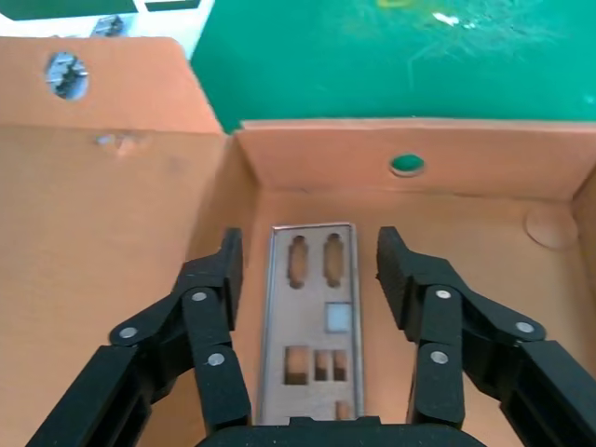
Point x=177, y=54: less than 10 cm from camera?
no

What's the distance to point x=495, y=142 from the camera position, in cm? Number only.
19.4

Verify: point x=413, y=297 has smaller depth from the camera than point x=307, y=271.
yes

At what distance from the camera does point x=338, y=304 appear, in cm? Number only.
20.2

